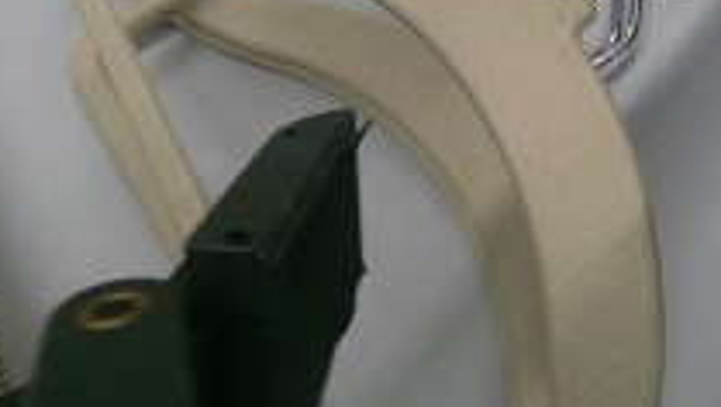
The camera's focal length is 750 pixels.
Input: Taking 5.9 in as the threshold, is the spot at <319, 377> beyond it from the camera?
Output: no
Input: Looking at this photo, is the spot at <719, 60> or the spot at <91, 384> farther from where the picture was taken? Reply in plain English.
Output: The spot at <719, 60> is the farther one.
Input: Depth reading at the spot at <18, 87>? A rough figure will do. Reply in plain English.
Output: About 7 in from the camera.
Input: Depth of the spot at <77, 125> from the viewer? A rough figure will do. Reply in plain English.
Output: It's roughly 7 in from the lens.
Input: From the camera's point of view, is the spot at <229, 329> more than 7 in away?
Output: no
